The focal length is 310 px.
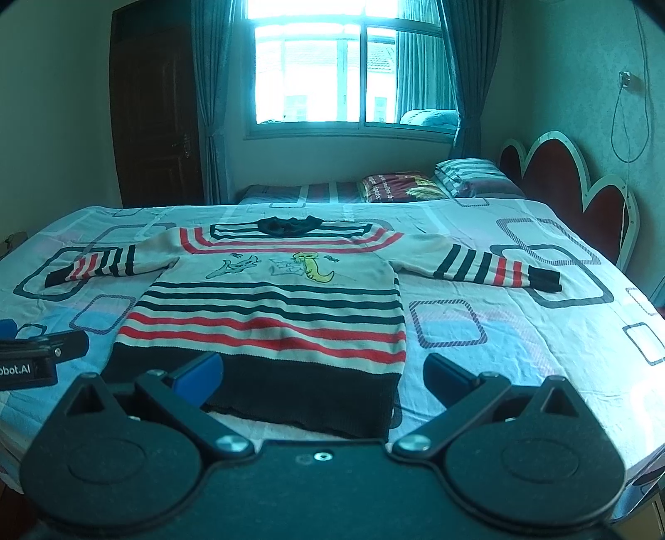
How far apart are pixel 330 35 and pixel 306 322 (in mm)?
2318

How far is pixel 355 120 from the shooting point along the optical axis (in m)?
2.084

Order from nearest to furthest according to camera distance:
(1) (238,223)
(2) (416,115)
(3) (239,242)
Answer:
(3) (239,242) < (1) (238,223) < (2) (416,115)

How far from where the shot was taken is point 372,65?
190.5 centimetres

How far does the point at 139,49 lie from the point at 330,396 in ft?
9.189

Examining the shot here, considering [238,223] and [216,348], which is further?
[238,223]

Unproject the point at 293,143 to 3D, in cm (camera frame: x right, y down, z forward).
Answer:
(-24.2, -102.6, 209.2)

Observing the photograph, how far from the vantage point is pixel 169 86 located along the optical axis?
5.878ft

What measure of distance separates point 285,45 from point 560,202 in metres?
2.156

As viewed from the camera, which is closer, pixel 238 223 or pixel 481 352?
pixel 481 352

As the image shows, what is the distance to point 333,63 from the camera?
1.882 meters

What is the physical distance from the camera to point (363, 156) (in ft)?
7.065

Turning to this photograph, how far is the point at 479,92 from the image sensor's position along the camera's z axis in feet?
5.780

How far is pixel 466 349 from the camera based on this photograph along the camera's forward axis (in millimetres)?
378

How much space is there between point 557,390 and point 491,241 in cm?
69.6

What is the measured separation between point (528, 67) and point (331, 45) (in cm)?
148.6

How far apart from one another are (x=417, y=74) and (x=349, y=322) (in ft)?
7.757

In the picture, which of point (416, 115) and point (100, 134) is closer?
point (100, 134)

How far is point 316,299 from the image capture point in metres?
0.473

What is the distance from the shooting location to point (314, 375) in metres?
0.342

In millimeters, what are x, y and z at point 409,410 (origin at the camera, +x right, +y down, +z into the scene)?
(88, 135, 302)

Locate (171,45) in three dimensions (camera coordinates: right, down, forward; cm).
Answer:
(-118.9, -181.6, 160.8)

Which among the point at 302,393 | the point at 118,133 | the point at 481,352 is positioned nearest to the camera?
the point at 302,393
